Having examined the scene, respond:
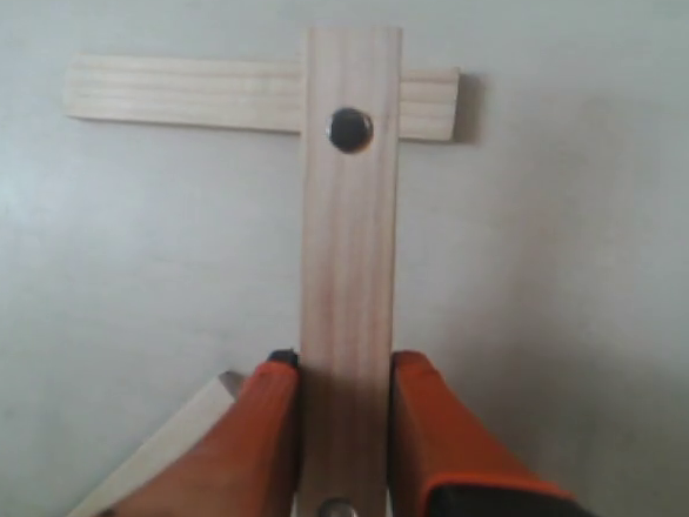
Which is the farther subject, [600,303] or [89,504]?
[89,504]

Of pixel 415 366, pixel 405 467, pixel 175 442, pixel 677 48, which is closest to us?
pixel 405 467

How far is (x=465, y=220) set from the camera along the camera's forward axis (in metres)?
0.147

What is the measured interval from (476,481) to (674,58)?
0.386ft

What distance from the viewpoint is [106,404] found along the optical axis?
17.2 centimetres

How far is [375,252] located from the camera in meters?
0.096

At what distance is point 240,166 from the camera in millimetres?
161

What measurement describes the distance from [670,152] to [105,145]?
0.150m

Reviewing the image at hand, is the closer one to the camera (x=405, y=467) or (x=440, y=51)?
(x=405, y=467)

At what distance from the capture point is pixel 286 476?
7.4 centimetres

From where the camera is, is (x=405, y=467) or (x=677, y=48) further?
(x=677, y=48)

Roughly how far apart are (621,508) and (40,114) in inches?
7.50

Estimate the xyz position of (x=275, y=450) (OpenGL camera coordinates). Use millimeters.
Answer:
(-9, -26, -80)

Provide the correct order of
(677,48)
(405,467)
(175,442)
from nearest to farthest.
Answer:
(405,467)
(677,48)
(175,442)

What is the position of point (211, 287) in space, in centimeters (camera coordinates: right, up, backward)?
(-3.7, -0.8, -16.3)

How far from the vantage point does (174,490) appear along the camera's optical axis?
6.5 centimetres

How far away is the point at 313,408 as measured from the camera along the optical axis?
0.092 m

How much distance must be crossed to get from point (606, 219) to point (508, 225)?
0.074ft

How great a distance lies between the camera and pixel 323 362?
0.325 feet

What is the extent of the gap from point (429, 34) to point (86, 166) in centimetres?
10.5

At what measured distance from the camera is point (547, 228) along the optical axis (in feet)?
0.468

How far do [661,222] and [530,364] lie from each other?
0.150 ft

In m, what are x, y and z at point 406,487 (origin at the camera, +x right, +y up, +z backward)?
(0.008, -0.028, -0.072)
